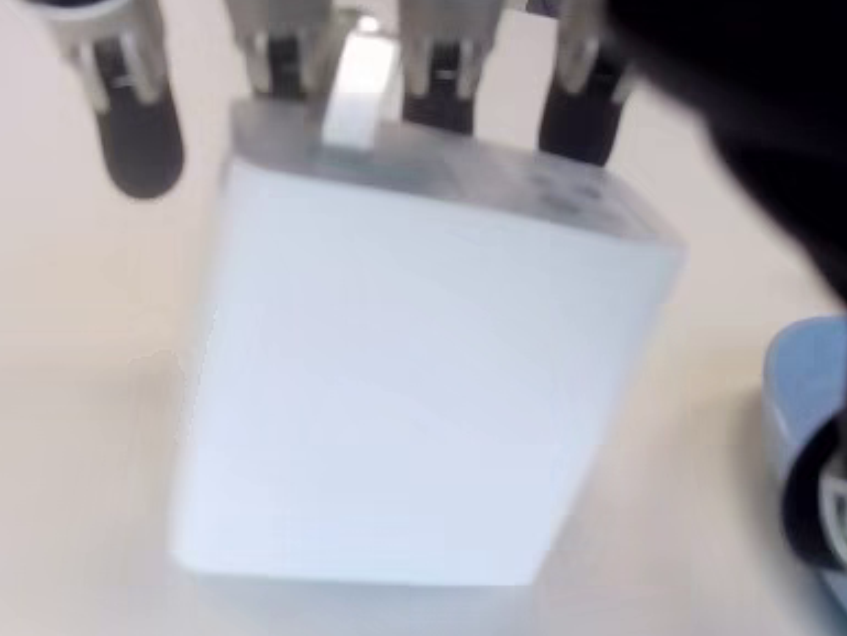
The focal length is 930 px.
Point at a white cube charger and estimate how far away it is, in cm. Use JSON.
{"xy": [410, 386], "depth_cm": 11.5}
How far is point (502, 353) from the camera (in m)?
0.114
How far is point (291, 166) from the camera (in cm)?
9.8
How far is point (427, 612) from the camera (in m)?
0.134
